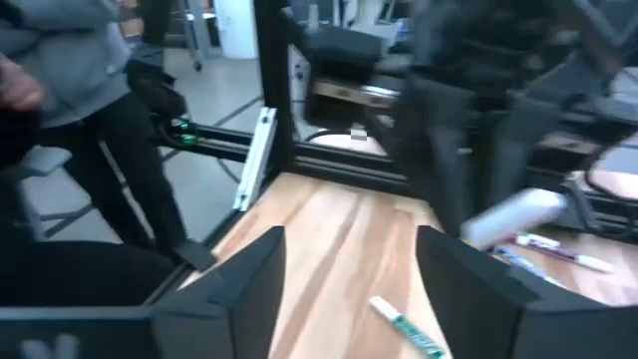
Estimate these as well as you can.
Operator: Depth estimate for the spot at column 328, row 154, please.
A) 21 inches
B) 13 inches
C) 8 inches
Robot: A) 21 inches
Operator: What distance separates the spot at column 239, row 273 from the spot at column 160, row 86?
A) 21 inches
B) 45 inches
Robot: A) 21 inches
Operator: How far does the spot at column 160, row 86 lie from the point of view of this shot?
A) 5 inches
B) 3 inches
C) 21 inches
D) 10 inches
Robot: C) 21 inches
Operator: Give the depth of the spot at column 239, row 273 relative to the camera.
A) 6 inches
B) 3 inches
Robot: B) 3 inches
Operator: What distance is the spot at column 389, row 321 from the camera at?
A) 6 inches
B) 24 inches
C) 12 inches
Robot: C) 12 inches
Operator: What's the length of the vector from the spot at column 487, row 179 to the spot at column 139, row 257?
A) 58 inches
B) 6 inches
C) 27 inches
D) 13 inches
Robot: C) 27 inches
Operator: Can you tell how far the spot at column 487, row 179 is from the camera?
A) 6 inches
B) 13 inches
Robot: A) 6 inches
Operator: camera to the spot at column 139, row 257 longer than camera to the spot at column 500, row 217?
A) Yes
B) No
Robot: A) Yes
